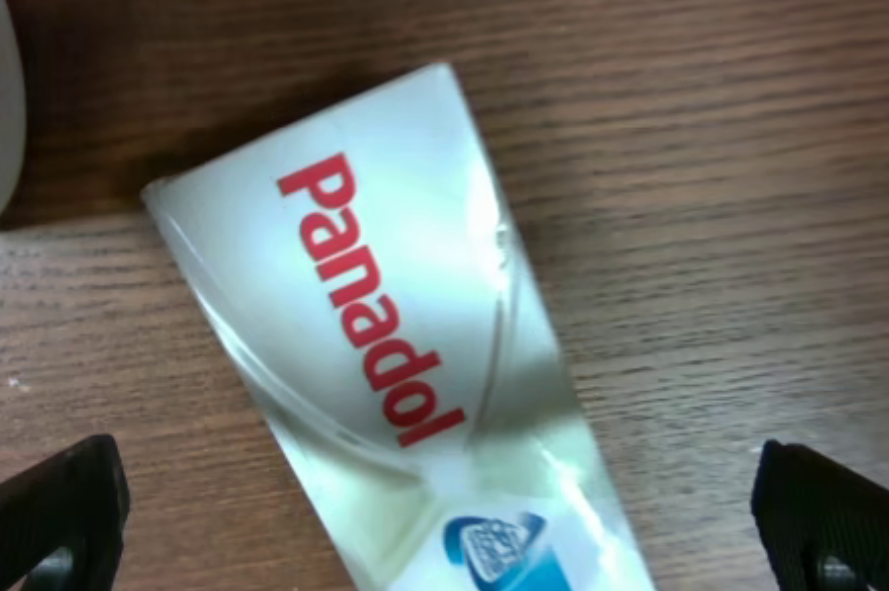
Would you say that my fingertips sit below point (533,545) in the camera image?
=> No.
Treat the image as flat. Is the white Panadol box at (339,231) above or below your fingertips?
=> In the image, the white Panadol box at (339,231) is above the fingertips.
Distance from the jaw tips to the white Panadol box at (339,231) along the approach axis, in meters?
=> Approximately 0.018 m.
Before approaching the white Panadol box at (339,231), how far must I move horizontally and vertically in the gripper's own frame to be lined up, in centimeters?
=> Move the gripper 1.8 cm left and 3.0 cm up.
